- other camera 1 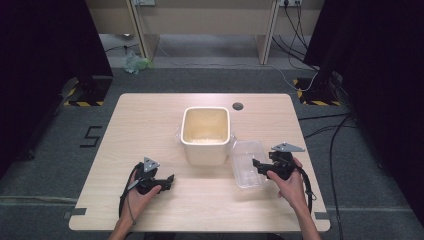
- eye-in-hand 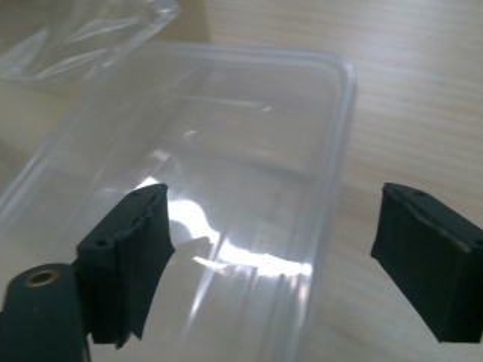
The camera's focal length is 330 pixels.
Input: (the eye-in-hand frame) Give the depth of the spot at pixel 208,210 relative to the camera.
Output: The spot at pixel 208,210 sits about 18.5 cm away.
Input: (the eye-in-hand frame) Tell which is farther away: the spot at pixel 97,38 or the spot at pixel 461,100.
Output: The spot at pixel 461,100 is more distant.
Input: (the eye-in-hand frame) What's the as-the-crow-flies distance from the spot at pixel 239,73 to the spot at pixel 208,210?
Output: Around 11.8 cm, point to point.
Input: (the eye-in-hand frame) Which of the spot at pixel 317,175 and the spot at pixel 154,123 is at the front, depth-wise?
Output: Should be the spot at pixel 317,175.
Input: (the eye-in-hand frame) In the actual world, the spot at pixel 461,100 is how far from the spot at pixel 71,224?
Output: That's roughly 24.9 cm.
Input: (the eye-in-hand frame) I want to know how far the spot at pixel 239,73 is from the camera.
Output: Roughly 24.8 cm from the viewpoint.
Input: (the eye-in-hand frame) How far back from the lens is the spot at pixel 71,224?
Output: The spot at pixel 71,224 sits about 19.4 cm away.
